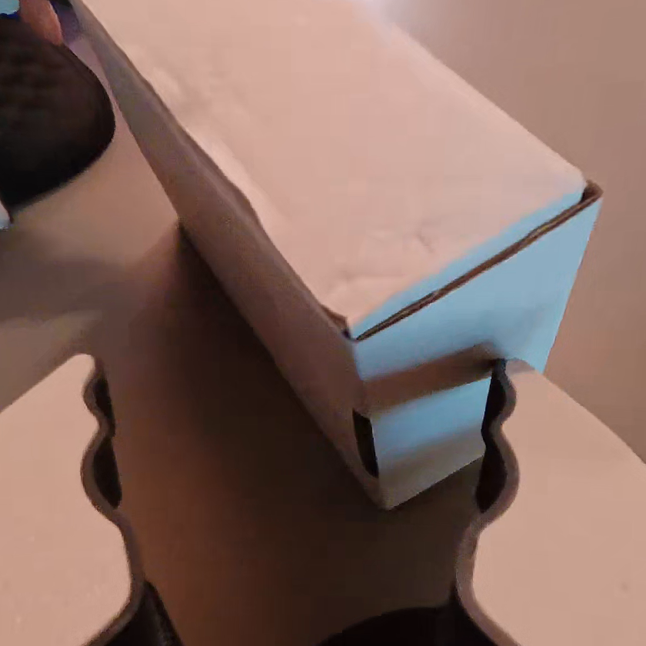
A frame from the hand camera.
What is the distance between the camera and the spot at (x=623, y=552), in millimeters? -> Somewhere near 78 mm.
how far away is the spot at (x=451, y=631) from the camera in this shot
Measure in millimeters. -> Around 73 mm.
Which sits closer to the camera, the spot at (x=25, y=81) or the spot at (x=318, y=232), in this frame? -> Pretty sure it's the spot at (x=318, y=232).
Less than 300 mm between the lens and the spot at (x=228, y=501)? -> Yes.
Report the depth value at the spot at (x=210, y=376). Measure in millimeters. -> I'd estimate 221 mm.
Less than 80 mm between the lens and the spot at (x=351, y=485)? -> No.
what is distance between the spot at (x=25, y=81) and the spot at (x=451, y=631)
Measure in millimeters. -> 302 mm or so.
